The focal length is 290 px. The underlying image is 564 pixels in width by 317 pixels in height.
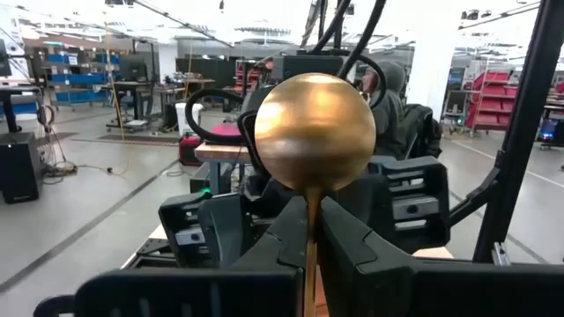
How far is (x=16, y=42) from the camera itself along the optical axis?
161.69 inches

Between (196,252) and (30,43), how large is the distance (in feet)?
20.241

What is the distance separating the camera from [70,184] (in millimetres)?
3211

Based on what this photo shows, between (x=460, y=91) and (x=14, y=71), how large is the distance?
6.756 meters

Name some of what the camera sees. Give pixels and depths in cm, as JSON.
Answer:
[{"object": "gold spoon", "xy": [310, 132], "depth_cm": 8.4}]

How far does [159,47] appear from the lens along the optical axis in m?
5.032

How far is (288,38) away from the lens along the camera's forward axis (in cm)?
500.2

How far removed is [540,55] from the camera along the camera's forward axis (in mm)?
469

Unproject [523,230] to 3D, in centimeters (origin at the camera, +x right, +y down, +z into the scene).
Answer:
(219.5, 63.6, 257.8)

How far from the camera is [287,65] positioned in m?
0.228

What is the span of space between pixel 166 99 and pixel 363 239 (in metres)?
5.770

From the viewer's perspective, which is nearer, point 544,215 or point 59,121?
point 544,215

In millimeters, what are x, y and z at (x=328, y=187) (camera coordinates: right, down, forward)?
(14, 9, 92)

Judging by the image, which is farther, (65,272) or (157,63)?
(157,63)

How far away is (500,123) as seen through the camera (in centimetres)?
524.2

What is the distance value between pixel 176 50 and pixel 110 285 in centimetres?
570.8

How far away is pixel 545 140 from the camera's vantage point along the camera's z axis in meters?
5.021

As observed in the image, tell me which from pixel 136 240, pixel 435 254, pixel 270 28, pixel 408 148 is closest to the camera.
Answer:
pixel 435 254
